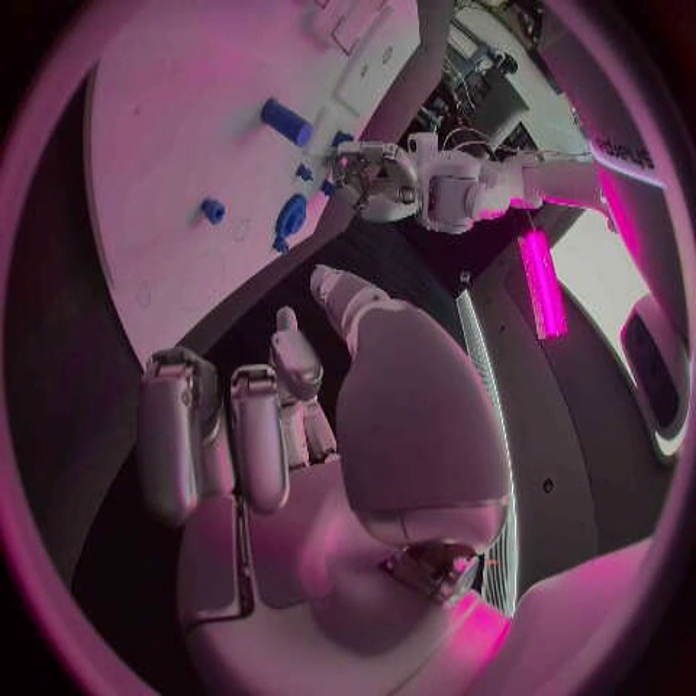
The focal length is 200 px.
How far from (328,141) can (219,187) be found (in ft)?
0.543

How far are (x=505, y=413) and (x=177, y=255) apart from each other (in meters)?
1.825

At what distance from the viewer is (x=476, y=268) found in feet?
7.456

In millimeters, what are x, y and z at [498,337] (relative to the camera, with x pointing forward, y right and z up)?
(1581, 1542, 91)

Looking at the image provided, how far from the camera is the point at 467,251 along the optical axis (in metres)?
2.207

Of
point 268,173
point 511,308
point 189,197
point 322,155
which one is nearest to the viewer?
point 189,197

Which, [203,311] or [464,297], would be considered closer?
[203,311]

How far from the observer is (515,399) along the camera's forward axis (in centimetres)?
115.4

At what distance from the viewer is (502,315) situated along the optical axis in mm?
1626

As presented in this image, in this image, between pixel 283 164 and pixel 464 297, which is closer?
pixel 283 164

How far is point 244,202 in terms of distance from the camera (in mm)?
158

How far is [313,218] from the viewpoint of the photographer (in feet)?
1.244

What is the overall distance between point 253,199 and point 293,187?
0.271 feet

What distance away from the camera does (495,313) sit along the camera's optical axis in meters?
1.737

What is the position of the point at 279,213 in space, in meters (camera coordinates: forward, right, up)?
(0.240, -0.087, 0.150)

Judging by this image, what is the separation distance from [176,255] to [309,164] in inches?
7.65

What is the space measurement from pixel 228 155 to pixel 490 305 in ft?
8.267

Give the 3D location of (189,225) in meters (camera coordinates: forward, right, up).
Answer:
(0.110, -0.115, 0.075)

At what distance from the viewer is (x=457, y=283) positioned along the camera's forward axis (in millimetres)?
2468

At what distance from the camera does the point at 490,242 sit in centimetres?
202.0

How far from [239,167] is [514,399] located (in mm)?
1823

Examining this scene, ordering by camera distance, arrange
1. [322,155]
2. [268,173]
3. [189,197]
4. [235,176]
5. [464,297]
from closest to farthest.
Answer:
[189,197] → [235,176] → [268,173] → [322,155] → [464,297]

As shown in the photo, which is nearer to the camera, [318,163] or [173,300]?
[173,300]
